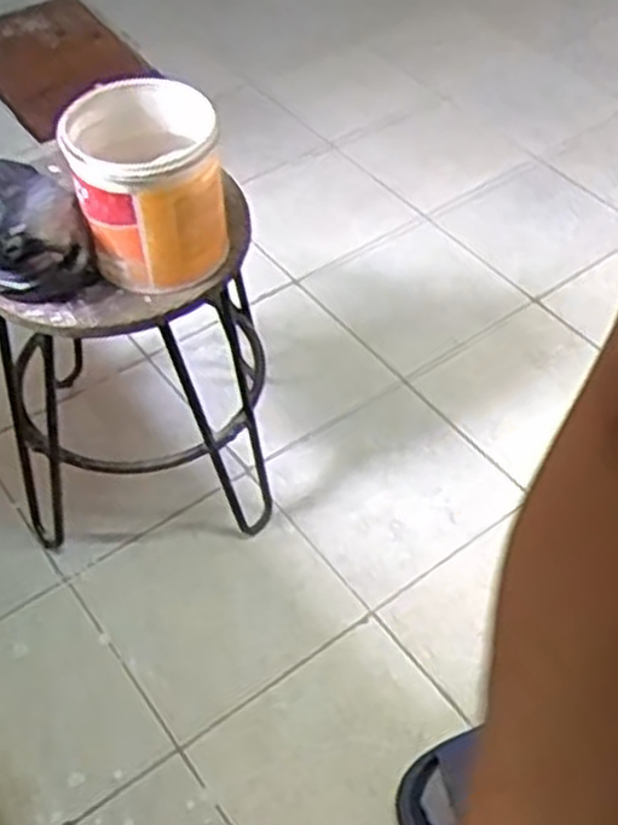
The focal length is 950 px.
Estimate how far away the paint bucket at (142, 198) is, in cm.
101.7
